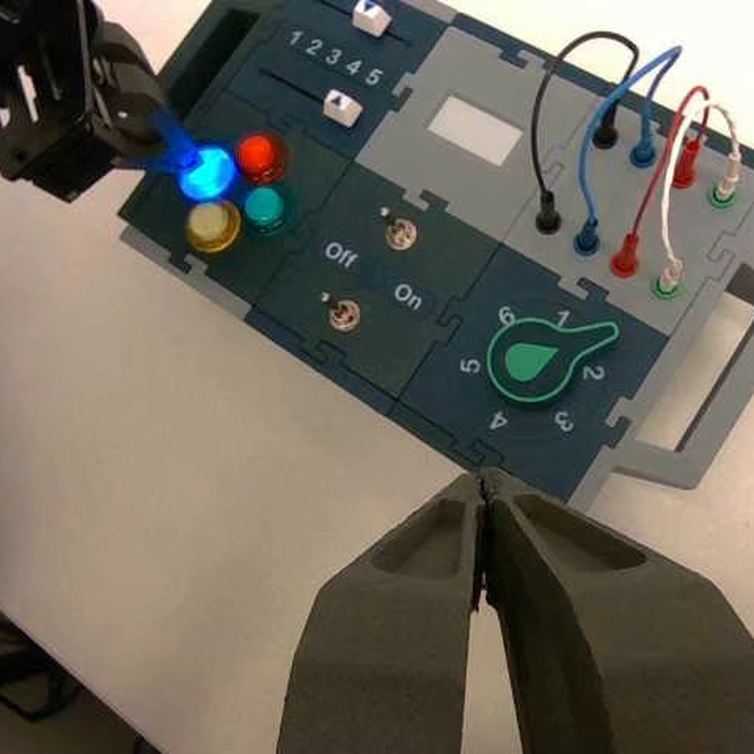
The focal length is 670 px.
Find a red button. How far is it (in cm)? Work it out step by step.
Location: (259, 150)
Opposite edges: (236, 159), (286, 159)
Size in pixels = 286 - 236 = 50 px
Actual size: about 2.9 cm
Depth = focal length * actual size / size in pixels = 670 * 2.9 / 50 = 38.9 cm
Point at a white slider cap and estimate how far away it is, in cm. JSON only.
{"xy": [343, 110], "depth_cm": 37.4}
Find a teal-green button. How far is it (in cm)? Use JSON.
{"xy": [264, 204], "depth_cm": 37.5}
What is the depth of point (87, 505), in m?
0.464
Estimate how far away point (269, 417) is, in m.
0.452
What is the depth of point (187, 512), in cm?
44.9
